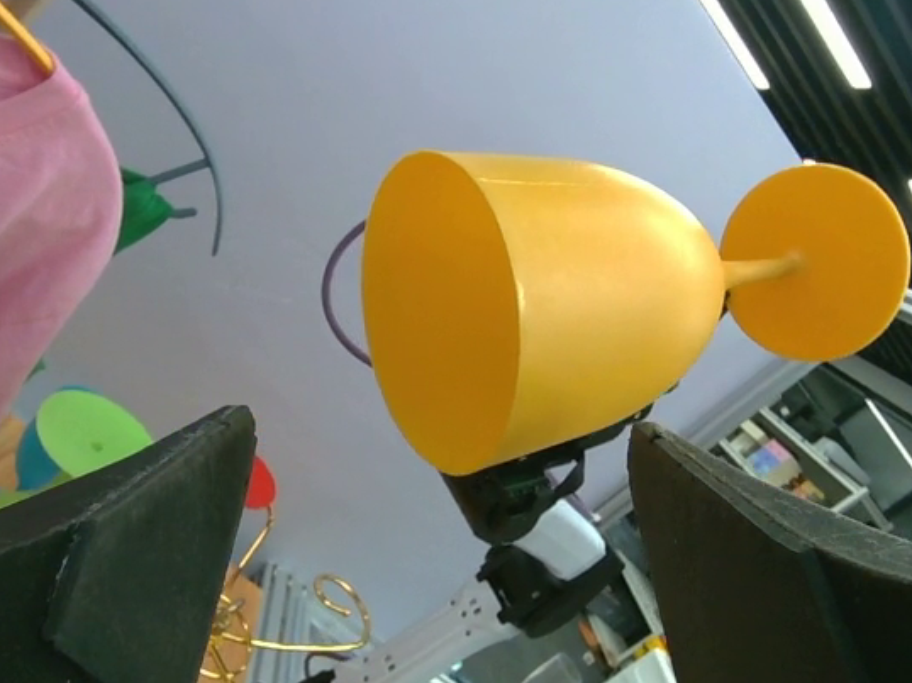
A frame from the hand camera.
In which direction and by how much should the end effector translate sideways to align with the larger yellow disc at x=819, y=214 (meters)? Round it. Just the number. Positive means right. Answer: 0.14
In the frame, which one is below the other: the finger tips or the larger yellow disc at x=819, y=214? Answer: the finger tips
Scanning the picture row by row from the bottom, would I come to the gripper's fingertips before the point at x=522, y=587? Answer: no
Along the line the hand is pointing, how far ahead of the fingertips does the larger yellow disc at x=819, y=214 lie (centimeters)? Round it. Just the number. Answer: 11
